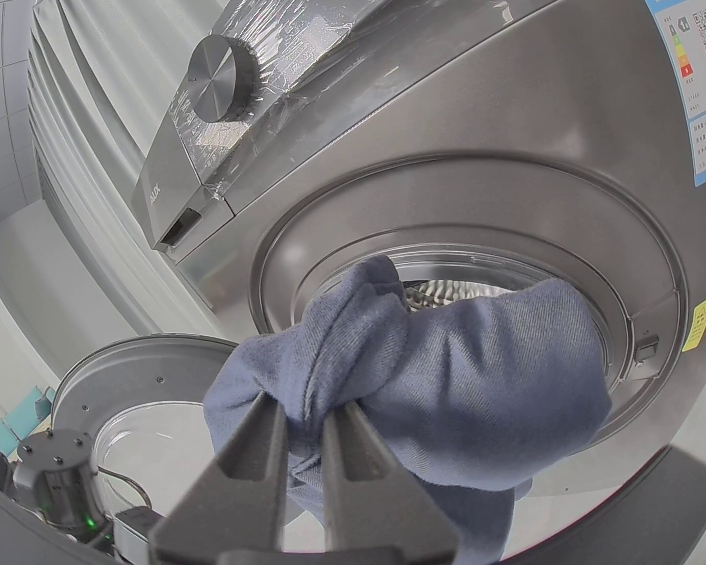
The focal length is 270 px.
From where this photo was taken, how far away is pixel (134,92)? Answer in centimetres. 64.4 cm
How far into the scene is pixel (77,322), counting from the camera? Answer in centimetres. 206.7 cm
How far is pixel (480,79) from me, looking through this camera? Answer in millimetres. 100 mm
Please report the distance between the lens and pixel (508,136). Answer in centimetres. 11.5 cm
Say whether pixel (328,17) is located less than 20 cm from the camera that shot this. yes
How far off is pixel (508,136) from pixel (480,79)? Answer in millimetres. 31 mm
